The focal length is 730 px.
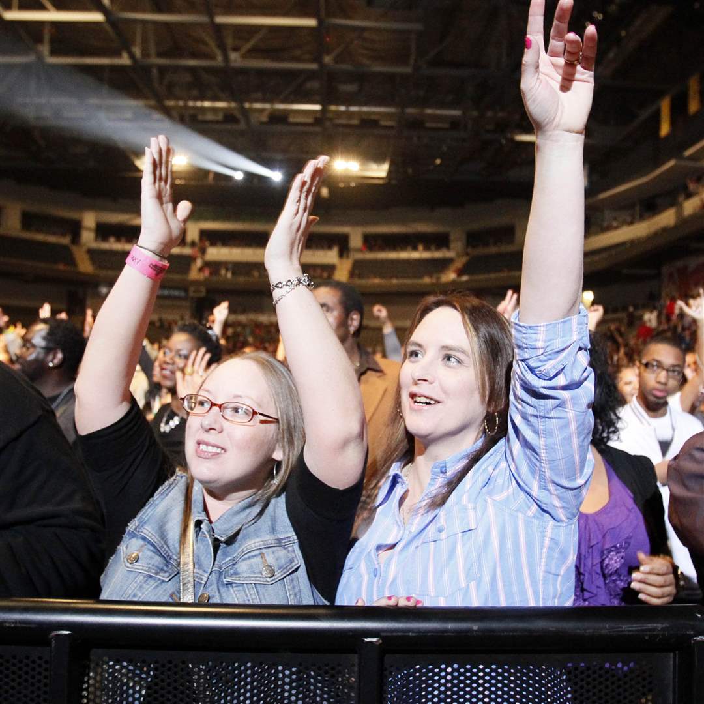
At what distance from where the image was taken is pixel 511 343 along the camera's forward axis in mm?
1637

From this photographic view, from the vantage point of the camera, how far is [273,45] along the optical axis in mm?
14531

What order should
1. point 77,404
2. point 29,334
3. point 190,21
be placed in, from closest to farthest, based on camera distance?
point 77,404
point 29,334
point 190,21

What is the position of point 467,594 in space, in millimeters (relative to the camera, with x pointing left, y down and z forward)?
(-217, 455, 1364)

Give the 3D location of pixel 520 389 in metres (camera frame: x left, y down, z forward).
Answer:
(-0.31, 0.07, 1.35)

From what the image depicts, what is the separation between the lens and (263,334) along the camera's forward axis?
27516 millimetres

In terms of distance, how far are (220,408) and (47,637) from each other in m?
0.78

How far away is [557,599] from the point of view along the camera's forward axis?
141 cm

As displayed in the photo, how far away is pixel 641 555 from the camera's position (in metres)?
1.94

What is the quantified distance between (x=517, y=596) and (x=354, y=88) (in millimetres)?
17442

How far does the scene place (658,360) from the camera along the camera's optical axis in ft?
12.3

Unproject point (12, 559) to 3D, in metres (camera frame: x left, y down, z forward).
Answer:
(0.56, 0.34, 1.20)

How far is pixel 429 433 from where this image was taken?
156cm

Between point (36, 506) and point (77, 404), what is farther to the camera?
point (77, 404)

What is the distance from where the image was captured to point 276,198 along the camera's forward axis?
1085 inches

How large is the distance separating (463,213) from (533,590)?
2815 centimetres

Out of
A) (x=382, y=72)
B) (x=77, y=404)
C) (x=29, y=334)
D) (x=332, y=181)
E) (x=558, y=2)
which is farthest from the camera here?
(x=332, y=181)

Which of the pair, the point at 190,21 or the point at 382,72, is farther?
the point at 382,72

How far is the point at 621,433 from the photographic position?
3.32 m

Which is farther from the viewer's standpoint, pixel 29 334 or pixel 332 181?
pixel 332 181

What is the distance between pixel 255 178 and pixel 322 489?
77.7 ft

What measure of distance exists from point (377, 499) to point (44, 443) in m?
0.73

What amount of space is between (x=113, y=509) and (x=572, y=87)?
128cm
